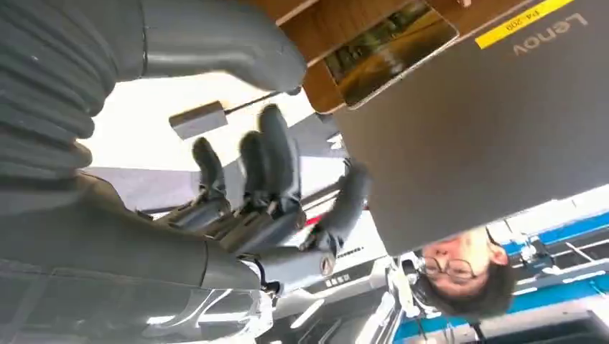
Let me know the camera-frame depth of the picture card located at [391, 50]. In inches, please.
Roughly 5.7 inches.
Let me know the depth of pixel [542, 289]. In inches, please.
Roughly 126.4 inches.
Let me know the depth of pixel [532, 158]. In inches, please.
Roughly 9.2 inches.
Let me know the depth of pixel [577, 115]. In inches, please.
Roughly 8.8 inches.
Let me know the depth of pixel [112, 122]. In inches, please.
Roughly 13.9 inches.
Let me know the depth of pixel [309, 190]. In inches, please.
Roughly 230.3 inches.
